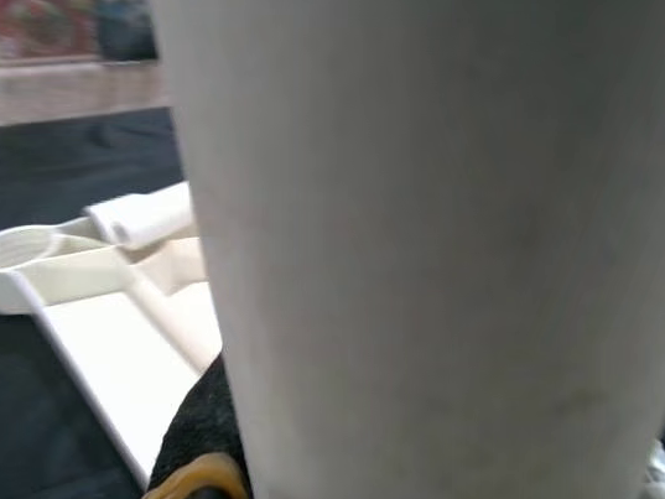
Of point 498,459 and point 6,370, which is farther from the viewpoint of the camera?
point 6,370

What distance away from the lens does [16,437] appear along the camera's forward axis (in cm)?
23.1

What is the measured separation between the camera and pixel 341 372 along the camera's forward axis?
0.053 meters

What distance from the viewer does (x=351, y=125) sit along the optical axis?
42 millimetres

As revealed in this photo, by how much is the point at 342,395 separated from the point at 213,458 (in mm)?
21

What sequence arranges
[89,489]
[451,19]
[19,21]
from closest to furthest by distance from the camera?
1. [451,19]
2. [89,489]
3. [19,21]

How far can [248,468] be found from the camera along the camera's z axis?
0.211 feet

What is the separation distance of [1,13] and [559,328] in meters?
1.103

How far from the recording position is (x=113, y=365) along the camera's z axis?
24.2cm

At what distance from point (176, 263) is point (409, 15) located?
26.8cm

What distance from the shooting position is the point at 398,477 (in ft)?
0.191

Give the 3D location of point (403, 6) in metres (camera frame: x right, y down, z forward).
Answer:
(0.005, -0.019, 0.038)

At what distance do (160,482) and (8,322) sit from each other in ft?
0.953

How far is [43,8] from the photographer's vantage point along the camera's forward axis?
0.890m

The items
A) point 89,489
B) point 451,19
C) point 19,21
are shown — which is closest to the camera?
point 451,19

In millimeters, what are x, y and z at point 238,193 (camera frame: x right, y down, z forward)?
(-9, -5, 50)

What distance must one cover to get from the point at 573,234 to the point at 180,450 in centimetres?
5.3

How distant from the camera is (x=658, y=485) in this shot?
62mm

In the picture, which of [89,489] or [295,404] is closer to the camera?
[295,404]

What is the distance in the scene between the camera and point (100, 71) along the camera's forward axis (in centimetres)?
93.5

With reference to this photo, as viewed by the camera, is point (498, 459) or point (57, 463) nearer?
point (498, 459)

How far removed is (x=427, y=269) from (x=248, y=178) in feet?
0.062

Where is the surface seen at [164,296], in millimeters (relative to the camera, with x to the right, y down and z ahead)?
(-90, 25, 273)
